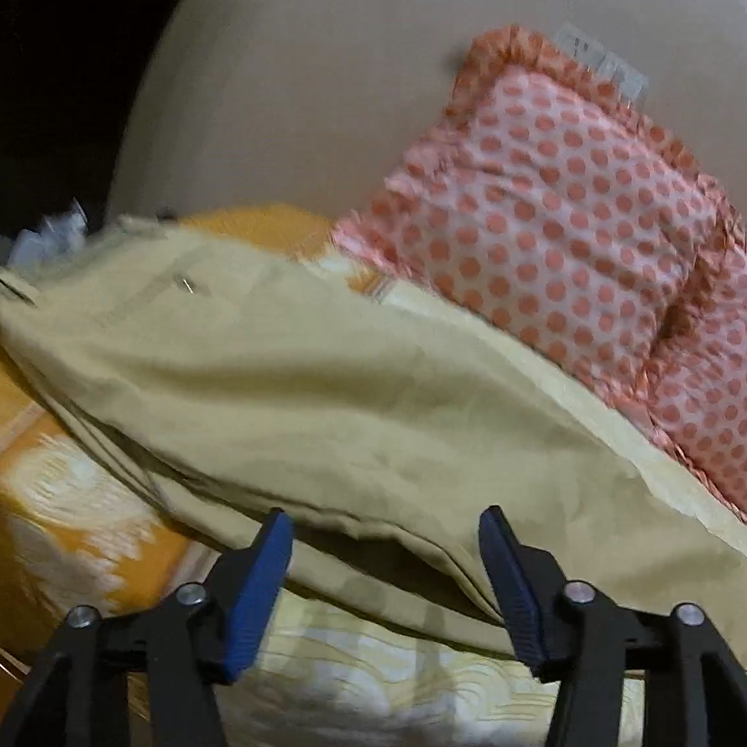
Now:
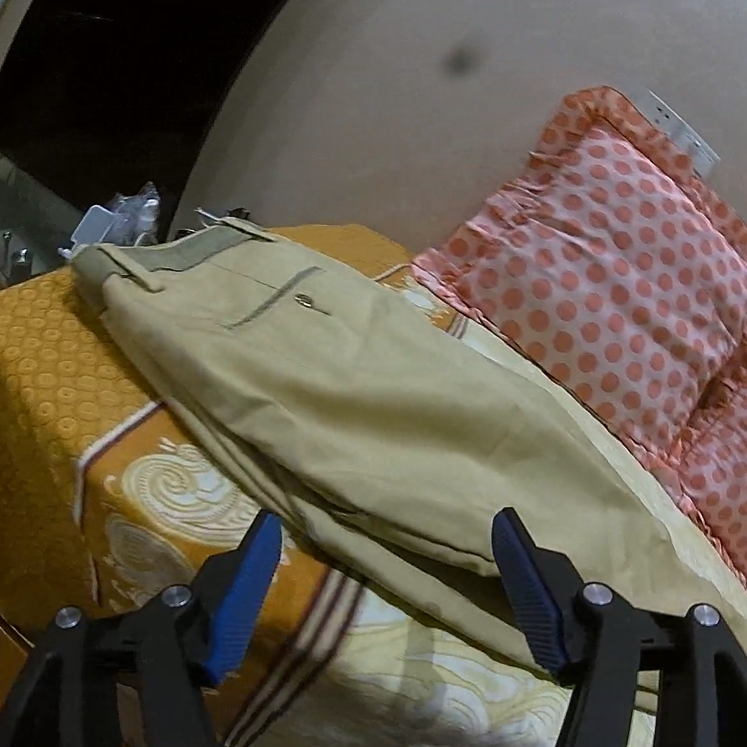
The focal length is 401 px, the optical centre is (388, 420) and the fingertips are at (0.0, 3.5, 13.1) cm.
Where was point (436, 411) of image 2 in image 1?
[312, 367]
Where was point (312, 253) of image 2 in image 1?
[208, 234]
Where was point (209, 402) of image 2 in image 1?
[74, 394]
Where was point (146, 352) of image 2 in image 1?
[27, 359]
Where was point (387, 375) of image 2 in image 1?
[258, 339]
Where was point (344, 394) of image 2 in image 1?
[203, 366]
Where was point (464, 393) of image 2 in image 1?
[349, 345]
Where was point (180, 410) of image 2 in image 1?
[56, 407]
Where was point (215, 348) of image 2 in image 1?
[79, 342]
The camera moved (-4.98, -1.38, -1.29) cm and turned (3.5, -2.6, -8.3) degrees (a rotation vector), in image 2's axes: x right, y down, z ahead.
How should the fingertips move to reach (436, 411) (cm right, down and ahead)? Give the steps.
Match in image 1: (312, 367)
Lens distortion: small
With the camera's turn undone = (312, 367) rotated by (-3.5, 2.6, 8.3) degrees = (338, 383)
Disparity in x = 338 - 436 = -98 px
Pixels from centre = 338 - 388 = -50 px
Depth = (focal length * move right - pixels from centre * move ahead) / disparity = (401 * (-4.98) - (-50) * (-1.29)) / (-98) = (-1996.98 - 64.5) / (-98) = -2061.48 / (-98) = 21.0 cm
Right of the camera = (x - centre x) * depth / focal length = (436 - 388) * 21.0 / 401 = 2.5 cm
Down from the camera = (y - centre y) * depth / focal length = (411 - 420) * 21.0 / 401 = -0.5 cm
Offset = (right, down, depth) - fingertips = (2.5, -0.5, 21.0) - (0.0, 3.5, 13.1) = (2.5, -4.0, 7.9) cm
Would the fingertips close on that exact spot? no
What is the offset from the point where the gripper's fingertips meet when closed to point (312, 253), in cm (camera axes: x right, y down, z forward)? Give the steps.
Match in image 1: (208, 234)
Lens distortion: too large to triangulate
Depth by eye ≈ 29.5 cm
Right of the camera ≈ -6.0 cm
Down from the camera ≈ -13.3 cm
Offset = (right, down, depth) - fingertips = (-6.0, -13.3, 29.5) - (0.0, 3.5, 13.1) = (-6.0, -16.8, 16.4) cm
Would the fingertips close on that exact spot? no
